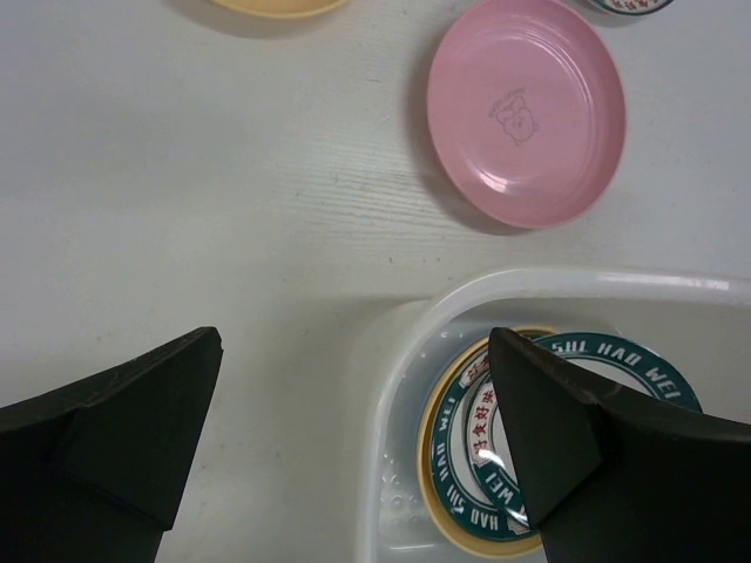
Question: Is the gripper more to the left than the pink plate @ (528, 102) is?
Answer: yes

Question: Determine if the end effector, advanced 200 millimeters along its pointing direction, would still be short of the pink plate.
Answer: yes

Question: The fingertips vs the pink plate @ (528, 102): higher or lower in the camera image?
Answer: lower

